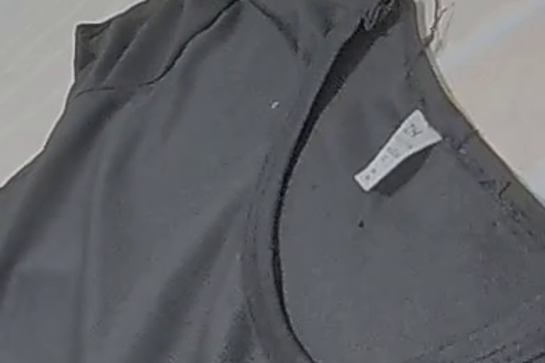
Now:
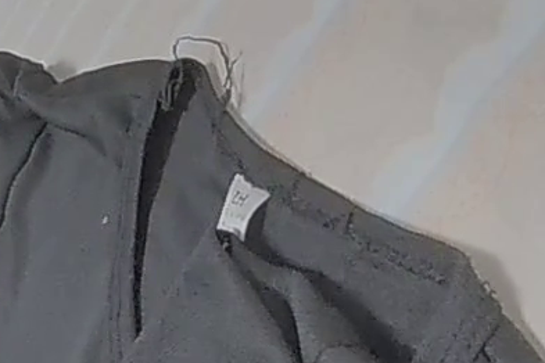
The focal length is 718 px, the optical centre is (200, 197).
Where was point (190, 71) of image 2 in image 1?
[401, 3]
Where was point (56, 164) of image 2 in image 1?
[240, 36]
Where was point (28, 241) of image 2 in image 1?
[191, 97]
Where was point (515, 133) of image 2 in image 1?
out of view
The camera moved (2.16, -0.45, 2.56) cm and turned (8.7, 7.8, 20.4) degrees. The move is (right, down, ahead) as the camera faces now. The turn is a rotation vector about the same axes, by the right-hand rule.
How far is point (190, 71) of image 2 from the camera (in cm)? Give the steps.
In image 1: (401, 3)
Lens distortion: too large to triangulate
Depth ≈ 27.4 cm
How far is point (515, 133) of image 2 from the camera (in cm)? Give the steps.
In image 1: out of view, so can't triangulate
Depth ≈ 15.2 cm
